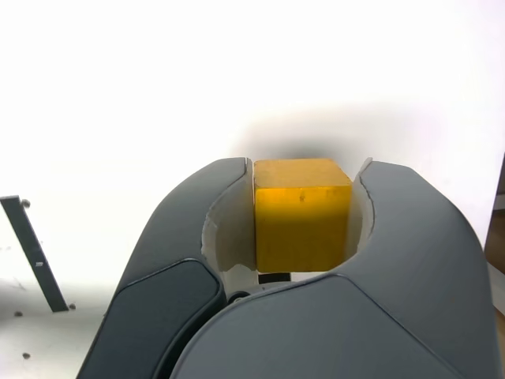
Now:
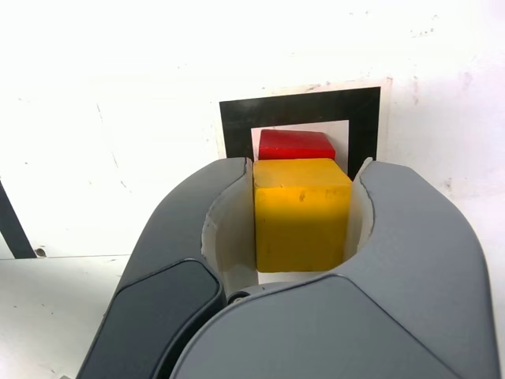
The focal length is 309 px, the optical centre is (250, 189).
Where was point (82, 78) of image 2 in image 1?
[108, 201]
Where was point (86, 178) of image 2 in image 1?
[108, 258]
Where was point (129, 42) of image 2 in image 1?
[138, 182]
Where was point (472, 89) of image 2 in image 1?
hidden
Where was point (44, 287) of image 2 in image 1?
[73, 331]
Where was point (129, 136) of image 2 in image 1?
[137, 232]
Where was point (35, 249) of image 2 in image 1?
[68, 305]
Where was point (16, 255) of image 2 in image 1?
[54, 310]
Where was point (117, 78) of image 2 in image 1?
[130, 201]
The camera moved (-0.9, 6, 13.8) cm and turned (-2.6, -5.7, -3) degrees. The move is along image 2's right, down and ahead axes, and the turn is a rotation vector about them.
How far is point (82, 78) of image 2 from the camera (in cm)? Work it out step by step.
Match in image 1: (108, 201)
Lens distortion: small
With the camera's turn undone = (108, 201) rotated by (2.6, 5.7, 3) degrees = (144, 180)
Shift in y = 180 - 78 = 102 px
Pixels from centre = 180 - 189 = -9 px
Depth = (focal length · move down - pixels from centre · move ahead) / shift = (309 · 6 - (-9) · 13.8) / 102 = (1854 - (-124.2)) / 102 = 1978.2 / 102 = 19.4 cm
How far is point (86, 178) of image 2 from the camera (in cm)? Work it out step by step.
Match in image 1: (108, 258)
Lens distortion: small
With the camera's turn undone = (108, 258) rotated by (2.6, 5.7, 3) degrees = (142, 235)
Shift in y = 235 - 178 = 57 px
Pixels from centre = 235 - 189 = 46 px
Depth = (focal length · move down - pixels from centre · move ahead) / shift = (309 · 6 - 46 · 13.8) / 57 = (1854 - 634.8) / 57 = 1219.2 / 57 = 21.4 cm
